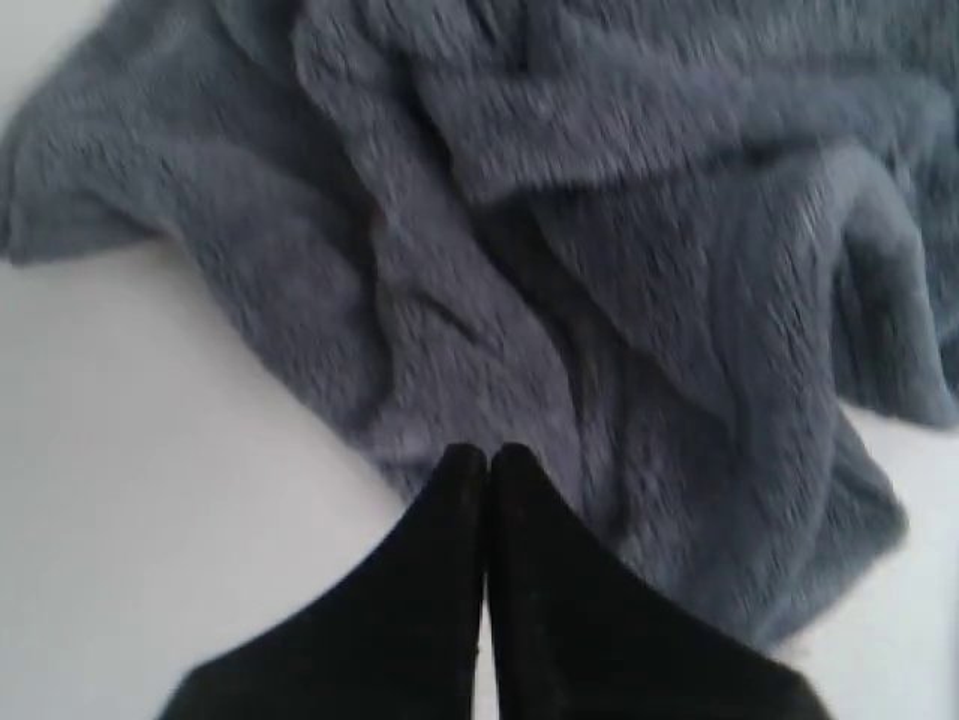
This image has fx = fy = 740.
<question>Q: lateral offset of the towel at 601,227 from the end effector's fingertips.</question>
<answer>right: 1.1 inches</answer>
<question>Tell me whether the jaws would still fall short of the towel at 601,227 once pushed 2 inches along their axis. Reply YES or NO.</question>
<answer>YES</answer>
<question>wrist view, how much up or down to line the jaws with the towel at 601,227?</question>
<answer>up: 1.4 inches</answer>
